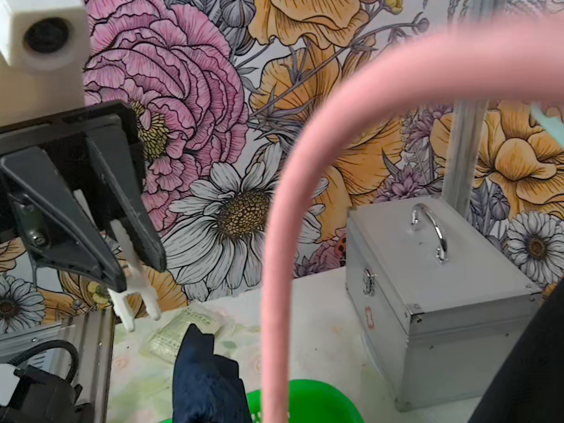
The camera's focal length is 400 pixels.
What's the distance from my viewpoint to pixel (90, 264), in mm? Maybe 195 millimeters.
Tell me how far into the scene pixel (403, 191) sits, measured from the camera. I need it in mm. Approximately 823 millimeters.
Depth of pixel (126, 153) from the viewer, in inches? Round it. Depth: 9 inches.
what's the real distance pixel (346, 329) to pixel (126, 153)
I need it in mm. approx 509 millimeters
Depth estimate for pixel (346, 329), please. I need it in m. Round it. Approximately 0.65 meters.
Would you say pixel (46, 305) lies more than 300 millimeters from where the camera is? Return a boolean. true
